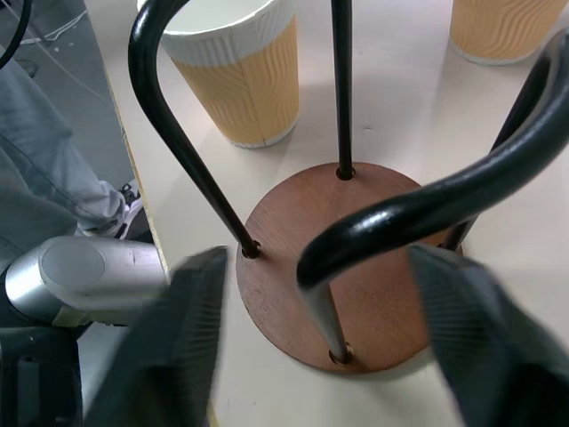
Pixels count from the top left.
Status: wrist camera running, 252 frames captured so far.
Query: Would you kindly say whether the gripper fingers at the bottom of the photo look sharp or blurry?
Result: The gripper fingers at the bottom look blurry.
Query: depth from camera for the disc seen at (378, 298)
I need it in cm. A rough figure will do. Reply in plain English.
Result: From where the picture was taken, the disc seen at (378, 298) is about 16 centimeters away.
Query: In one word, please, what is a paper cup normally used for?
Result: Drinking
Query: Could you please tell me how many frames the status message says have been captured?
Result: 252 frames
Query: Give me the direct distance from the disc seen at (378, 298) to pixel (396, 100). I need it in cm. A rough figure will do. Reply in plain English.
Result: The straight-line distance between the disc seen at (378, 298) and pixel (396, 100) is 13 centimeters.
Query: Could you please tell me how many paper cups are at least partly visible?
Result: Two paper cups are at least partly visible.
Query: Find the distance between pixel (526, 265) and the camera. I need it in cm. A rough figure will do. Reply in plain English.
Result: Pixel (526, 265) is at a depth of 16 centimeters.
